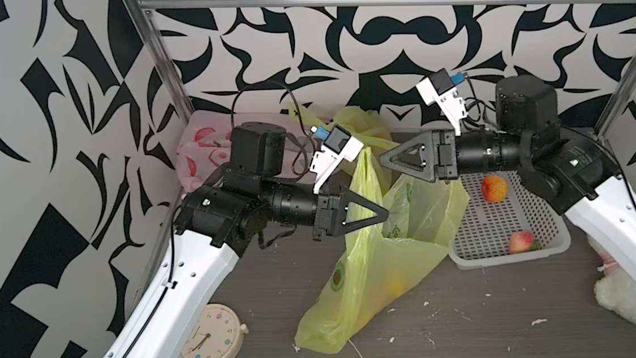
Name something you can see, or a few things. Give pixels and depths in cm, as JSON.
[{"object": "beige alarm clock", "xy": [215, 340], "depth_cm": 83.2}, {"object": "peach back basket", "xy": [520, 243], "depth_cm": 92.9}, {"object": "pink plastic bag", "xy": [199, 154], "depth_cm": 110.5}]
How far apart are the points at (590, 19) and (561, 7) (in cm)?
8.3
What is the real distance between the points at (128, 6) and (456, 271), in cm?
93.0
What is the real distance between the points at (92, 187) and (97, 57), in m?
0.26
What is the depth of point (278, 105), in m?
1.21
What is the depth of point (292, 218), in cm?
56.3
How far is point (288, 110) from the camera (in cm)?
111.1
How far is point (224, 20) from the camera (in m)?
1.02
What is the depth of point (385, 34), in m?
1.05
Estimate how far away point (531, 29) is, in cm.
102.9
